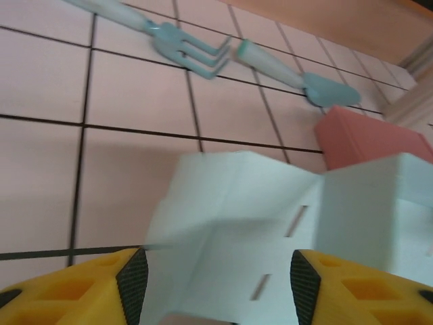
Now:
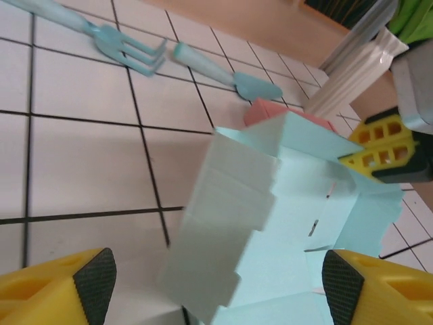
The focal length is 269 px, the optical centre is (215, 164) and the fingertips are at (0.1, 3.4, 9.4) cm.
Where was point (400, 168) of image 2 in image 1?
out of view
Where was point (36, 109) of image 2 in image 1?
[90, 119]
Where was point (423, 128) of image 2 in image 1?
out of view
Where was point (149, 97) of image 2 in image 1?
[210, 104]
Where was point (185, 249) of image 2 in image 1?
out of view
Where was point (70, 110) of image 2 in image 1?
[124, 120]
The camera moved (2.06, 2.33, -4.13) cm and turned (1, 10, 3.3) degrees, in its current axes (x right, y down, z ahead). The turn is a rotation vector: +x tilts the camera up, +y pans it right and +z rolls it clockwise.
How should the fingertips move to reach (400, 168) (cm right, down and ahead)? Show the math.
Same point in image 1: out of view, so can't triangulate
Depth ≈ 19.1 cm
Right of the camera ≈ 13.3 cm
Down from the camera ≈ 0.4 cm
From the fingertips = (right, down, depth) - fingertips = (13.3, 0.4, 19.1) - (0.1, 3.4, 9.4) = (13.2, -3.0, 9.7) cm
Would the fingertips close on that exact spot? no
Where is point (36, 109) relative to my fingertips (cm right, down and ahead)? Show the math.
Same point in image 1: (90, 119)
Lens distortion: small
With the camera's turn undone = (90, 119) rotated by (-1, -10, -3.3) degrees = (25, 129)
Shift in y = 129 - 109 = 20 px
Pixels from centre = 129 - 164 = -35 px
Depth = (focal length * move down - pixels from centre * move ahead) / shift = (269 * 2.33 - (-35) * (-4.13)) / 20 = (626.77 - 144.55) / 20 = 482.22 / 20 = 24.1 cm
Right of the camera ≈ -16.2 cm
Down from the camera ≈ -5.0 cm
From the fingertips = (right, down, depth) - fingertips = (-16.2, -5.0, 24.1) - (0.1, 3.4, 9.4) = (-16.3, -8.4, 14.7) cm
Would the fingertips close on that exact spot? no
